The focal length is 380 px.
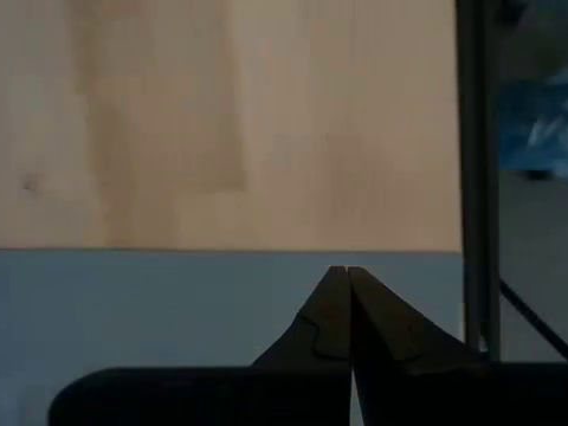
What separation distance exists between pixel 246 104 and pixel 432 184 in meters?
0.112

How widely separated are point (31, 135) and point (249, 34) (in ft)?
0.442

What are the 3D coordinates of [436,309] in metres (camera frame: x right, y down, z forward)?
(0.090, 0.057, 0.218)

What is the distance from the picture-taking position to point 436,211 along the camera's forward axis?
211mm

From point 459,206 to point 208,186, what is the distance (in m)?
0.142

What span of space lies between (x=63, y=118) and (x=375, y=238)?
188mm

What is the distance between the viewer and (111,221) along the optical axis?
0.228 metres

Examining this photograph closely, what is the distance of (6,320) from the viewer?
242mm

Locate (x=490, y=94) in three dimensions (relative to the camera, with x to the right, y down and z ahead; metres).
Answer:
(0.112, -0.065, 0.199)

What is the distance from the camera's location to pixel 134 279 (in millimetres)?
232

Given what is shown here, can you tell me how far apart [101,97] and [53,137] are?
3.6 centimetres

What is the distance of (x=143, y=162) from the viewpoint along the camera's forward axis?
222 millimetres

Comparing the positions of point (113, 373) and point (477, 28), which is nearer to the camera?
point (113, 373)

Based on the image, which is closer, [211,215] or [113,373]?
[113,373]

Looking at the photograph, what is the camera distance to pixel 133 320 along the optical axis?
235 mm

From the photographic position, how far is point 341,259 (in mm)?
219

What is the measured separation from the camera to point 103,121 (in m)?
0.221

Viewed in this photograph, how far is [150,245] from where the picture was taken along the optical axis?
0.749 ft

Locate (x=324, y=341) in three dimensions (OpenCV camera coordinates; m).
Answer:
(0.007, 0.021, 0.063)

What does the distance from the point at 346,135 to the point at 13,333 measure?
232 mm

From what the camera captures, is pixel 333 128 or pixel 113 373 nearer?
pixel 113 373
